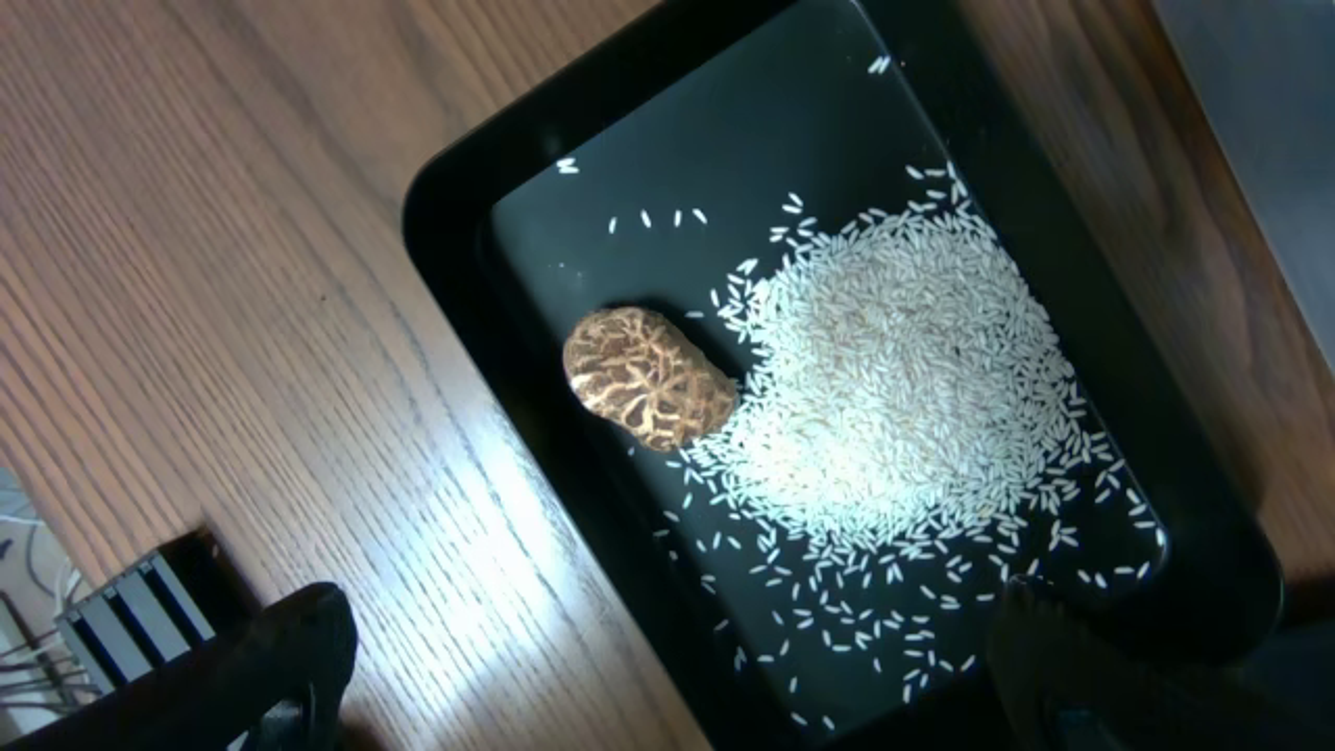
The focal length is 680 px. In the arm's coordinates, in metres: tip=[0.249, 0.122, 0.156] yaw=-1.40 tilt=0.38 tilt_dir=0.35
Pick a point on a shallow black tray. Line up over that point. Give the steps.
Shallow black tray: at (522, 261)
Spot straight below the gripper: (698, 436)
Gap right in the image: about -0.069 m
Gap up in the image: about 0.063 m
Image right, in the arm's axes = (cos(yaw), sin(yaw)) = (cos(-1.40), sin(-1.40)) = (0.170, -0.985)
Image up, in the arm's axes = (-sin(yaw), cos(yaw)) = (0.985, 0.170)
Move = gap right * image right + gap up * image up = -0.069 * (0.170, -0.985) + 0.063 * (0.985, 0.170) = (0.050, 0.079) m
Target = tip + move = (0.249, 0.122) + (0.050, 0.079) = (0.299, 0.201) m
Distance to move = sqrt(0.050^2 + 0.079^2) = 0.093 m
Lined up already (within 0.02 m)? 0.093 >= 0.02, so no
